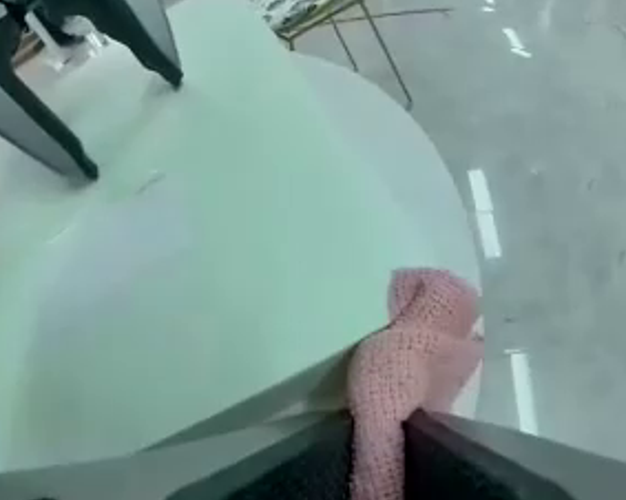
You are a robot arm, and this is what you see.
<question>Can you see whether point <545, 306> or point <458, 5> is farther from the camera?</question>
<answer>point <458, 5></answer>
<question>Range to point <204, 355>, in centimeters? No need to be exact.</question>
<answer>11 cm</answer>
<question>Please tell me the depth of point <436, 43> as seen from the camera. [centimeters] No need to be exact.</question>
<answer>123 cm</answer>
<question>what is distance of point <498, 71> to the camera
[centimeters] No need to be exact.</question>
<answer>107 cm</answer>
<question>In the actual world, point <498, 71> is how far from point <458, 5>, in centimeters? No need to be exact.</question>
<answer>60 cm</answer>
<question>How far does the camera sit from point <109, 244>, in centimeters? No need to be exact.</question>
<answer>15 cm</answer>
